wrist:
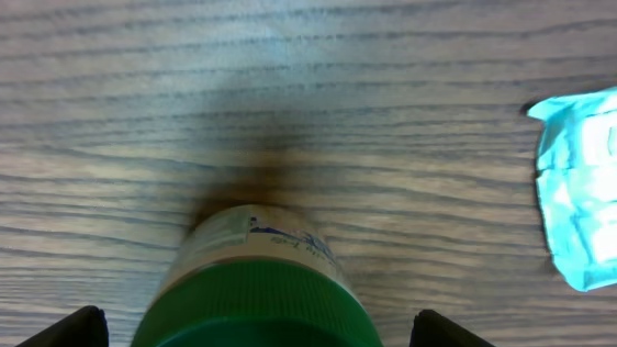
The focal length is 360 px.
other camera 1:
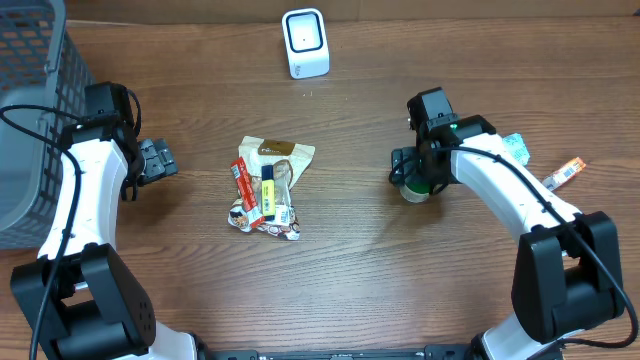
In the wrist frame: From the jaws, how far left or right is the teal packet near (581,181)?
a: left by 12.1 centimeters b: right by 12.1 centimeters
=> b
